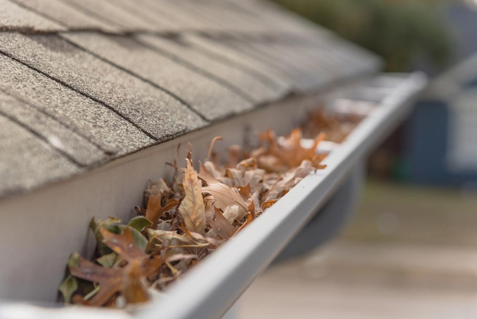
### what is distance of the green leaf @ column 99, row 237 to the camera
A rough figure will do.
About 30 inches from the camera.

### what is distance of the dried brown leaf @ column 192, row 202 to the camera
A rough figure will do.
About 32 inches from the camera.

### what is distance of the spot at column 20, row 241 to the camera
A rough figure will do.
About 27 inches from the camera.

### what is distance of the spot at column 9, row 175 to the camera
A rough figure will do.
About 25 inches from the camera.

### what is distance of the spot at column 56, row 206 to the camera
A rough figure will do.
About 28 inches from the camera.

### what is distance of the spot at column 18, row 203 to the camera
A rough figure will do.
About 27 inches from the camera.

